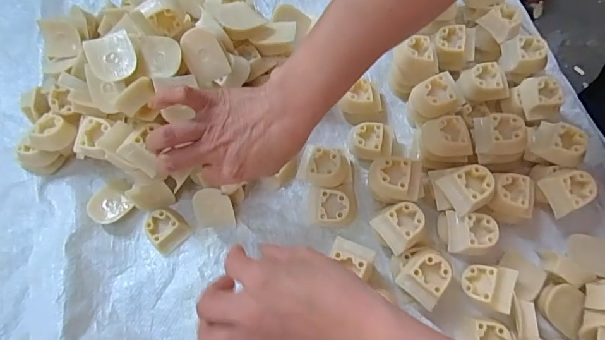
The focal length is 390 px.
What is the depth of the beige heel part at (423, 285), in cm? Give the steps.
Endpoints: (443, 258), (411, 295)
Real size ~ 4.3 cm
Size in pixels = sqrt((443 - 411)**2 + (295 - 258)**2) = 49 px
Depth = focal length * real size / size in pixels = 390 * 4.3 / 49 = 34.2 cm
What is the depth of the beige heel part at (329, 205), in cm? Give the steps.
Endpoints: (310, 207), (355, 207)
Real size ~ 4.5 cm
Size in pixels = 355 - 310 = 45 px
Depth = focal length * real size / size in pixels = 390 * 4.5 / 45 = 39.0 cm
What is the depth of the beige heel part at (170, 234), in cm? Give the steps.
Endpoints: (150, 212), (179, 245)
Real size ~ 4.4 cm
Size in pixels = sqrt((179 - 150)**2 + (245 - 212)**2) = 44 px
Depth = focal length * real size / size in pixels = 390 * 4.4 / 44 = 39.0 cm
